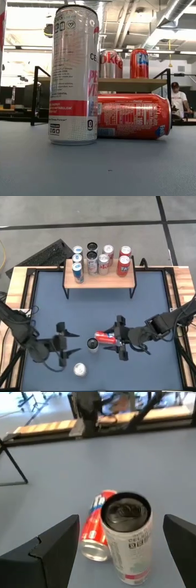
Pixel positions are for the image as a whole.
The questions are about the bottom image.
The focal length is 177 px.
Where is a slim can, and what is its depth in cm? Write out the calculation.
Position in the image: (126, 534)
Edges: (106, 538), (150, 538)
Apparent size = 150 - 106 = 44 px
Physical size ~ 4.6 cm
Distance = focal length * physical size / apparent size = 177 * 4.6 / 44 = 18.5 cm
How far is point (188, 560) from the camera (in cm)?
8.0
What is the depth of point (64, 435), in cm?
65.3
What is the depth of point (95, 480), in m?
0.465
